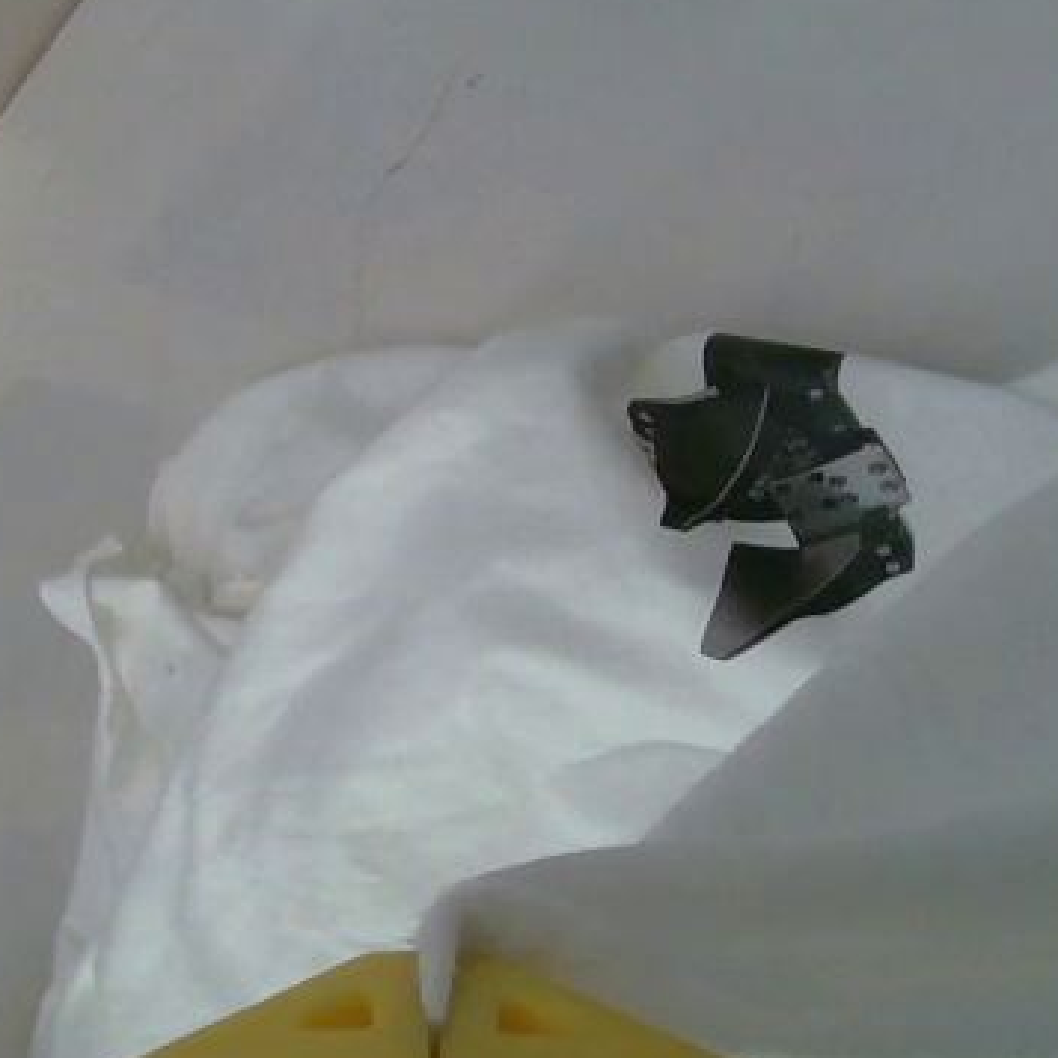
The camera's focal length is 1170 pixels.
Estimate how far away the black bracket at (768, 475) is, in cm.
27.0
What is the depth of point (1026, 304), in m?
0.268
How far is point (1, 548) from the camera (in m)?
0.585
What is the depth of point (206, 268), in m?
0.485
